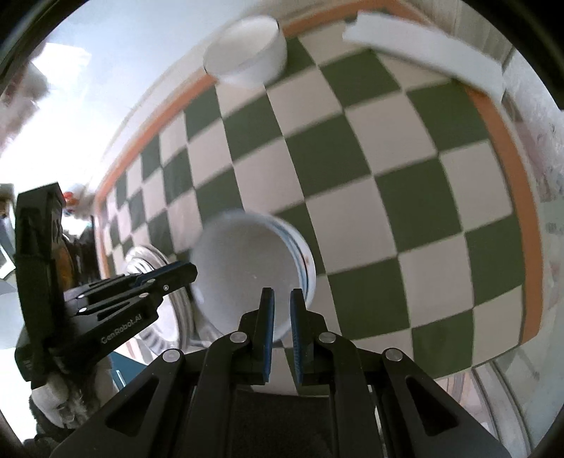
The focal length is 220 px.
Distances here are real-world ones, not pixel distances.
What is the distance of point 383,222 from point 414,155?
0.08 metres

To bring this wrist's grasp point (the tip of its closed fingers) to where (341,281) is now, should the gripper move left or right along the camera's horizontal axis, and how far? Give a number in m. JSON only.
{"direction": "right", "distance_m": 0.060}

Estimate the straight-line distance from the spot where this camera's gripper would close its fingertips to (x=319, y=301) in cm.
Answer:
10.7

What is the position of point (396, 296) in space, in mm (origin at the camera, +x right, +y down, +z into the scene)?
(115, 57, 188)

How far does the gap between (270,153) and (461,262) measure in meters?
0.24

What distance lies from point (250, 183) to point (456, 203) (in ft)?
0.75

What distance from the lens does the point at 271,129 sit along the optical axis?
23.8cm

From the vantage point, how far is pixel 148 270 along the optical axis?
29.7cm

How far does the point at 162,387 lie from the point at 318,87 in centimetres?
28.6

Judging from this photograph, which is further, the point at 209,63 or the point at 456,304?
the point at 209,63

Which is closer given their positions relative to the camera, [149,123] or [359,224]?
[359,224]

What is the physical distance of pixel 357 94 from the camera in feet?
0.62

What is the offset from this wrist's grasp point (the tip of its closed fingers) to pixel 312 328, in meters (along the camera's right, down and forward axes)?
(0.012, 0.001, -0.045)

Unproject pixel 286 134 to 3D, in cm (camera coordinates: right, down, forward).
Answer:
(0.6, -11.9, 23.0)

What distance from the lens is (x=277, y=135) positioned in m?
0.23

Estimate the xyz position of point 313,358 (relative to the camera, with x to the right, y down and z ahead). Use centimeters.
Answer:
(1.2, 4.2, 6.8)

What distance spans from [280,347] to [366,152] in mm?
244

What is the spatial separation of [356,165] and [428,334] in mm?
191

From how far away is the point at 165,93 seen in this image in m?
0.32

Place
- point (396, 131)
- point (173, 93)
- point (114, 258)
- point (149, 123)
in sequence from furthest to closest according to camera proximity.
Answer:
point (114, 258), point (149, 123), point (173, 93), point (396, 131)

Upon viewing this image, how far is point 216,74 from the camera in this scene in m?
0.21

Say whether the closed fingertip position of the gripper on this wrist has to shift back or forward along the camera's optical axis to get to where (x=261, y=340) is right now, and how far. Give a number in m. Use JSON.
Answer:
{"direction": "back", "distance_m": 0.052}

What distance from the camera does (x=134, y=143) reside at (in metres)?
0.39

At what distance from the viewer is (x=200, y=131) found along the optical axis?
28.9 centimetres

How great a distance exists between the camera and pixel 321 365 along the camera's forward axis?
0.07 meters

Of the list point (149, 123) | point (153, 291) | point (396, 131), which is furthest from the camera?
point (149, 123)

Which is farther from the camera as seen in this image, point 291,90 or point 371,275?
point 291,90
